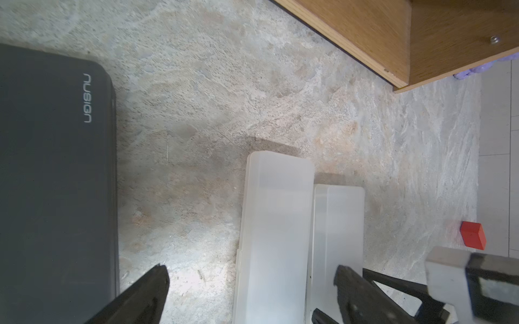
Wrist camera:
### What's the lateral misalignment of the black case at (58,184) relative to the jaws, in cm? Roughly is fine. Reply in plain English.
The TCP must translate sideways to align with the black case at (58,184), by 11 cm left.

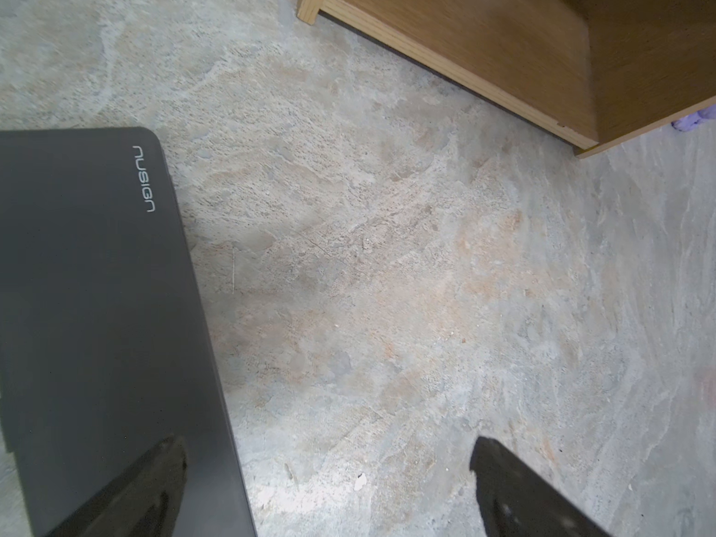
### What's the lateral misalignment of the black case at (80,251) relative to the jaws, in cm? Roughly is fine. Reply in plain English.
The TCP must translate sideways to align with the black case at (80,251), by 10 cm left.

